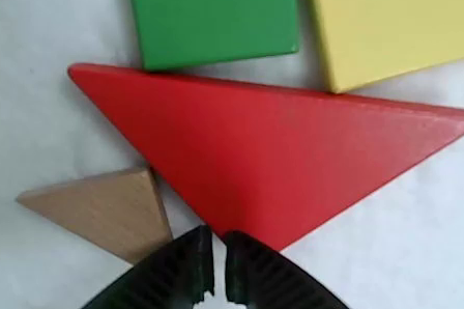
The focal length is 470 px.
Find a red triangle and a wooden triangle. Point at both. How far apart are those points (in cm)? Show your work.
Red triangle: at (285, 158), depth ≈ 10.7 cm
Wooden triangle: at (109, 208), depth ≈ 11.4 cm
Gap across the image ≈ 4.4 cm
Depth gap = 11.4 − 10.7 = 0.7 cm
Distance = √(gap across the image² + depth gap²) = √(4.4² + 0.7²) = 4.5 cm
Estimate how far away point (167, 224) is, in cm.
12.1
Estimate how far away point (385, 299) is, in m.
0.133
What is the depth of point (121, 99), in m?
0.104
